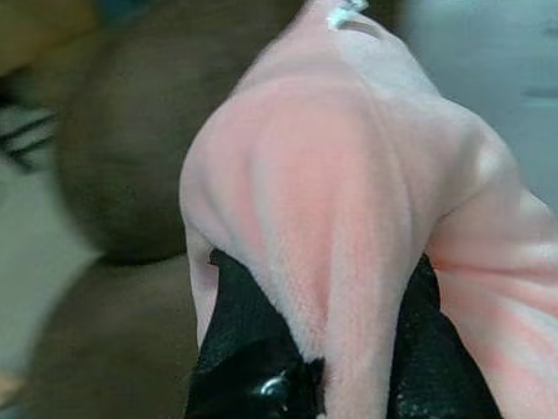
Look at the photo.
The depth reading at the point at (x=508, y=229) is 10 cm.
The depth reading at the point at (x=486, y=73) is 41 cm.
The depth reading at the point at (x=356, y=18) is 15 cm.
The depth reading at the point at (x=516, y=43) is 41 cm.
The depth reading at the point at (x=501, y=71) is 40 cm.
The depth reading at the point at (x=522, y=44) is 40 cm.
